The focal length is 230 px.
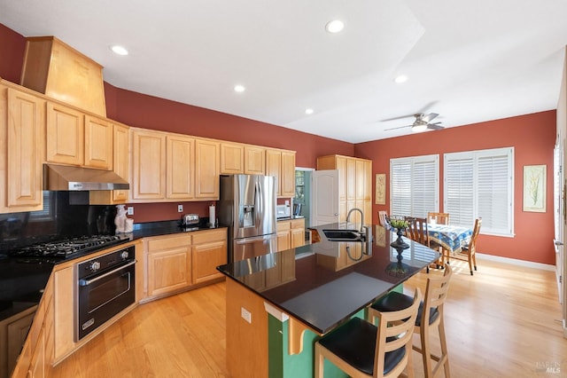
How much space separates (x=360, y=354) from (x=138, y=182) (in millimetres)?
3086

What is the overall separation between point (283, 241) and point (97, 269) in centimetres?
280

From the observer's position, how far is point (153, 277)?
2926 mm

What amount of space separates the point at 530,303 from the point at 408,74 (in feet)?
10.8

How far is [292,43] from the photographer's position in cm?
212

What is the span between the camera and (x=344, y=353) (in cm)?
125

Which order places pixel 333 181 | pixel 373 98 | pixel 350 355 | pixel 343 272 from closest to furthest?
pixel 350 355 → pixel 343 272 → pixel 373 98 → pixel 333 181

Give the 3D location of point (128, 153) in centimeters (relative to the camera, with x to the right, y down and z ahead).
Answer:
(-199, -45, 292)

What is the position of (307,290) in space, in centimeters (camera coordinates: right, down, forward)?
(14, 58, 132)

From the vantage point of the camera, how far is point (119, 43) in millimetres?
2146

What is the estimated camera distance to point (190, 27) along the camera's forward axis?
1.92m

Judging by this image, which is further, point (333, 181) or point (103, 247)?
point (333, 181)

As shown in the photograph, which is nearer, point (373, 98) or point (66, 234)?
point (66, 234)

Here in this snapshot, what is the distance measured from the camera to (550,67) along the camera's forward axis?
262cm

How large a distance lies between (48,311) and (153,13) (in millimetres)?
2358

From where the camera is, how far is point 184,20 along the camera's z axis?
1840mm

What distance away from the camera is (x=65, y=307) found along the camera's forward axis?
6.41ft

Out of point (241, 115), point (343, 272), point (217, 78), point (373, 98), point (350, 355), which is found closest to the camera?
point (350, 355)

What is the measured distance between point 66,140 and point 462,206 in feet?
22.0

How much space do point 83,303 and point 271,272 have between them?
187 centimetres

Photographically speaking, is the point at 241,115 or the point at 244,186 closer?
the point at 244,186

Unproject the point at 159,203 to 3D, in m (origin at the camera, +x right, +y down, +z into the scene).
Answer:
(-1.86, 0.22, 3.45)

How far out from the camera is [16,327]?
100 cm
